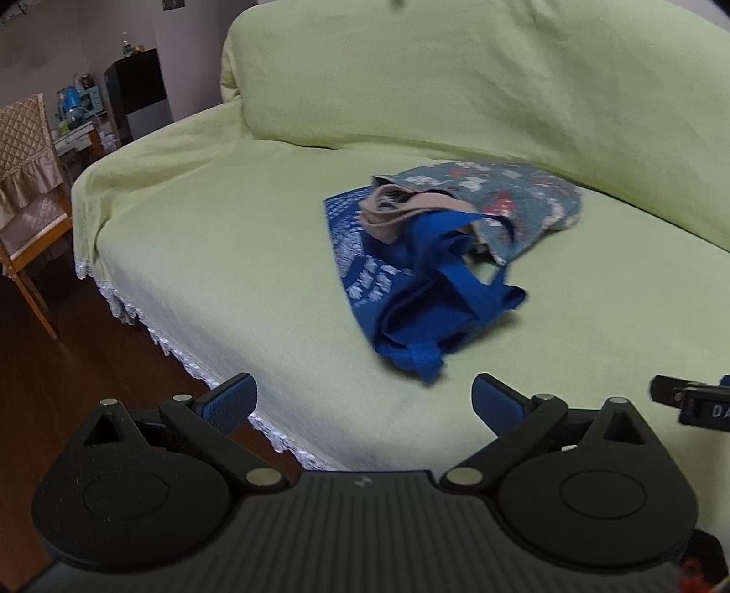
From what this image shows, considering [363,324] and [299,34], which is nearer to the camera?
[363,324]

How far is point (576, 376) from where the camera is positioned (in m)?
0.252

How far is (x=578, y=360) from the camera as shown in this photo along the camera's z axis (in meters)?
0.264

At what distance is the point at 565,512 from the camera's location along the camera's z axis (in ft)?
0.148

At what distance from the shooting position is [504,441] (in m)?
0.074

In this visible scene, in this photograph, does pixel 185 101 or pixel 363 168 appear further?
pixel 185 101

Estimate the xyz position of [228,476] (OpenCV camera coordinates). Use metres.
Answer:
(-0.029, 0.037, 0.062)

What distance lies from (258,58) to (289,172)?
1.621 ft

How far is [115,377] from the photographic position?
36.01 inches

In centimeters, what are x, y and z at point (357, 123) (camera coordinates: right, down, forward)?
(-2.0, -42.9, 75.1)

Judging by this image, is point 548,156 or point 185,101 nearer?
point 548,156

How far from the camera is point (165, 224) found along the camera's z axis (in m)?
0.612

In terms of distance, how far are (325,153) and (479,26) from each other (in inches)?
18.98

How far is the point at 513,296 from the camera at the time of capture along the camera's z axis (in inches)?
10.95

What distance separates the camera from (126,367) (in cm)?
94.4

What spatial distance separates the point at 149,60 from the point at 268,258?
2583 millimetres

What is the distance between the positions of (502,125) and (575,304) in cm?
45.2
